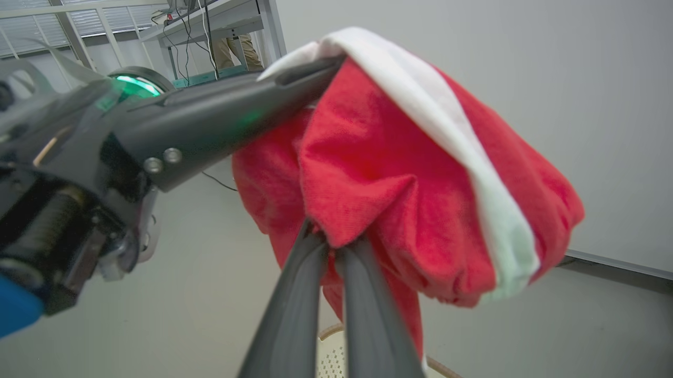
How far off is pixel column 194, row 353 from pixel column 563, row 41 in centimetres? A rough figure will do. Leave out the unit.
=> 98
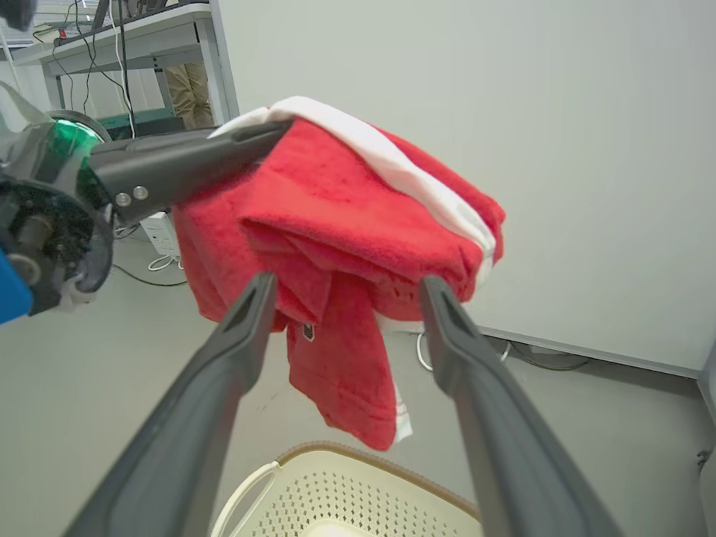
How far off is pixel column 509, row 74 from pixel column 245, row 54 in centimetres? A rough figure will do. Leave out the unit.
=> 52
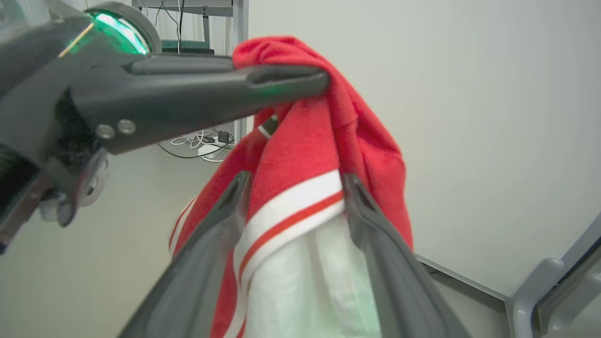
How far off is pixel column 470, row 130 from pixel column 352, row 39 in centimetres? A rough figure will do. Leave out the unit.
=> 35
